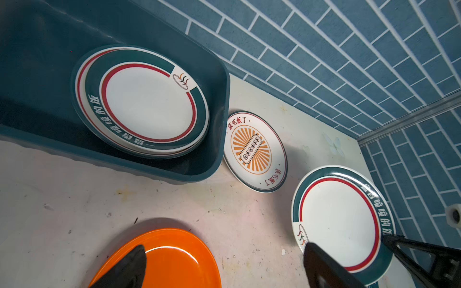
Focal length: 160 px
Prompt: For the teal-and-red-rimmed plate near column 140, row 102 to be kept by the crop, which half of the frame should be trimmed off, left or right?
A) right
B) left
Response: A) right

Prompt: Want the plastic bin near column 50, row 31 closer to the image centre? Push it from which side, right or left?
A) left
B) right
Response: A) left

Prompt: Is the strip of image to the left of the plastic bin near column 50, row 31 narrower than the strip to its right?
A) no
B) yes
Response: B) yes

